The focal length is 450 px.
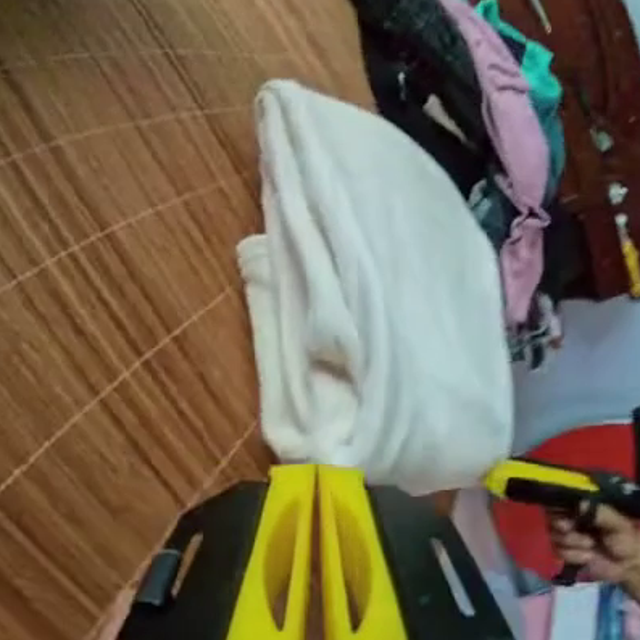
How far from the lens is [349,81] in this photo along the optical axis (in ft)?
1.942

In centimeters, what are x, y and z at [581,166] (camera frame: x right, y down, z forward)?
(83.6, -56.2, 138.6)

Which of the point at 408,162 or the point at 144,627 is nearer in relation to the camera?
the point at 144,627

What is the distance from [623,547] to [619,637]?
2.812m

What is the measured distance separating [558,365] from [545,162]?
4.204ft

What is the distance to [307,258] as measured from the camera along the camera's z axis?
0.802 feet

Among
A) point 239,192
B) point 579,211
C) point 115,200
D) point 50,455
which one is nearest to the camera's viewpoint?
point 50,455

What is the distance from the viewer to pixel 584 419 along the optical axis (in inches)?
78.87

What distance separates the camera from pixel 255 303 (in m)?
0.270

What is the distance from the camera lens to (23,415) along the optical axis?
0.510 ft

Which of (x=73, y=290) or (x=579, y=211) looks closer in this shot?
(x=73, y=290)

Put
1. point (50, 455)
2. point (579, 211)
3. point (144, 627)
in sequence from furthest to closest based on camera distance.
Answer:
point (579, 211) > point (50, 455) > point (144, 627)

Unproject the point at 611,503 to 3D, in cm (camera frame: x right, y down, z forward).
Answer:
(30.1, 16.3, 38.1)

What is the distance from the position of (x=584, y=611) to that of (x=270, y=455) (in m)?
3.160

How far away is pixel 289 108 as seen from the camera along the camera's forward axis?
0.298 meters

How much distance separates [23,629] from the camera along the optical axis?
11.9cm

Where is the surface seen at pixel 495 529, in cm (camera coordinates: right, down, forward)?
(114.8, 126.3, 255.7)

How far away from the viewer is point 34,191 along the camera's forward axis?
0.193 metres

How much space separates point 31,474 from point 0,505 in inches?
0.69

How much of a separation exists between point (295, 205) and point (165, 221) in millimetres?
73

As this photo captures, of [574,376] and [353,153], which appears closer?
[353,153]

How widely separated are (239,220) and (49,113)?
0.455 feet

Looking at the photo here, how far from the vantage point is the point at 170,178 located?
0.269 metres
